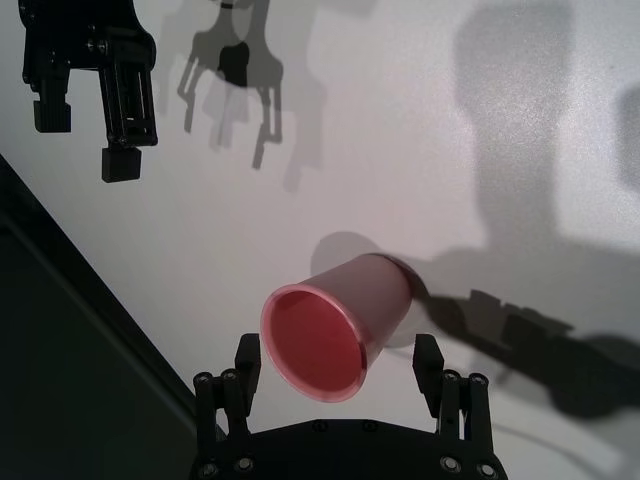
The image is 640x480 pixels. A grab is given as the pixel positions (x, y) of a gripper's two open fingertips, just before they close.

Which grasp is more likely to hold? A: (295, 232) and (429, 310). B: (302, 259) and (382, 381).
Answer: B

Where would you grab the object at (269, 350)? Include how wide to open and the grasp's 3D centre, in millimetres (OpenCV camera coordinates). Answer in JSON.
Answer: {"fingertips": [[291, 262], [385, 386]], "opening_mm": 90, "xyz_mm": [12, 49, 230]}

